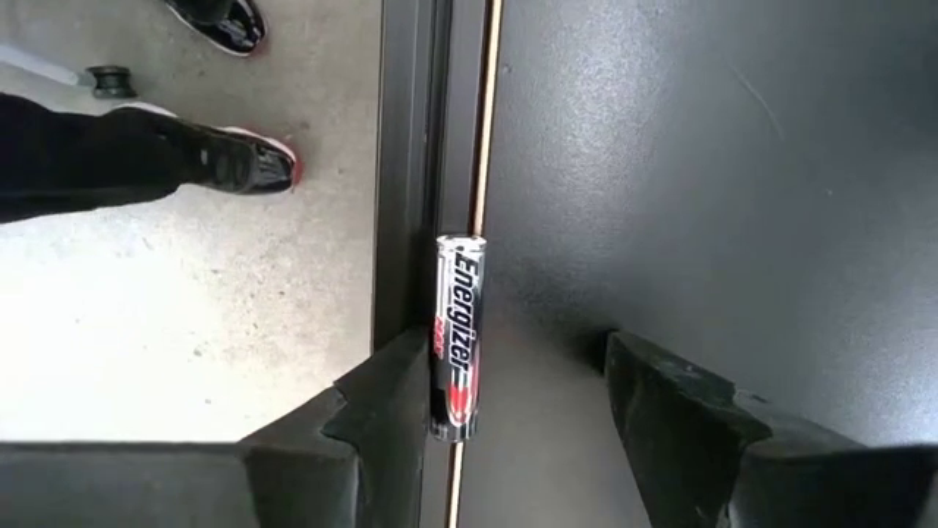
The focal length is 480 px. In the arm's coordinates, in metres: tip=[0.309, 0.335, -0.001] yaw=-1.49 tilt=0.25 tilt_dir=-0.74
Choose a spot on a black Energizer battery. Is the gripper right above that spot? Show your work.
Black Energizer battery: at (458, 336)
Going straight down, the gripper lands at: (519, 347)
Gap right in the image ≈ -0.015 m
Gap up in the image ≈ 0.007 m
Image right, in the arm's axes = (cos(yaw), sin(yaw)) = (cos(-1.49), sin(-1.49)) = (0.081, -0.997)
Image up, in the arm's axes = (-sin(yaw), cos(yaw)) = (0.997, 0.081)
Move = gap right × image right + gap up × image up = -0.015 × (0.081, -0.997) + 0.007 × (0.997, 0.081) = (0.006, 0.016) m
Target = tip + move = (0.309, 0.335) + (0.006, 0.016) = (0.315, 0.351) m
Length of the move = √(0.006² + 0.016²) = 0.017 m
Lined up (within 0.02 m)? 0.017 < 0.02, so yes
